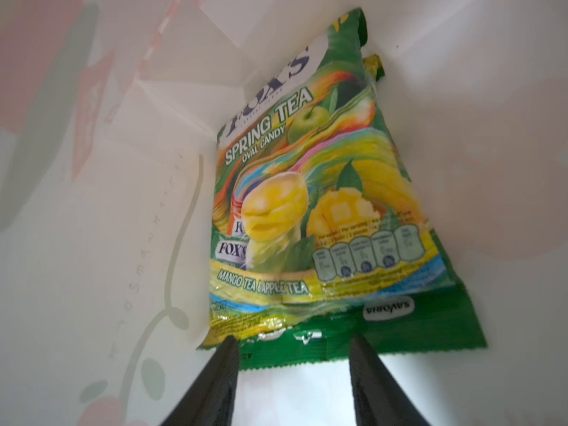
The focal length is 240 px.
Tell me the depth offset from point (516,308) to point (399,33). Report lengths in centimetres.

4

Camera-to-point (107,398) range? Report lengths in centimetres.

12

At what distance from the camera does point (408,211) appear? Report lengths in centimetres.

9

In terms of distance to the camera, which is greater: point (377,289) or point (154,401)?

point (154,401)

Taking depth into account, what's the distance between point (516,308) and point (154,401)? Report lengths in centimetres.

18

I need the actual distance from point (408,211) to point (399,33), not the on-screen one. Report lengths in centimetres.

12

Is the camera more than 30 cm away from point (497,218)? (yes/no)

No

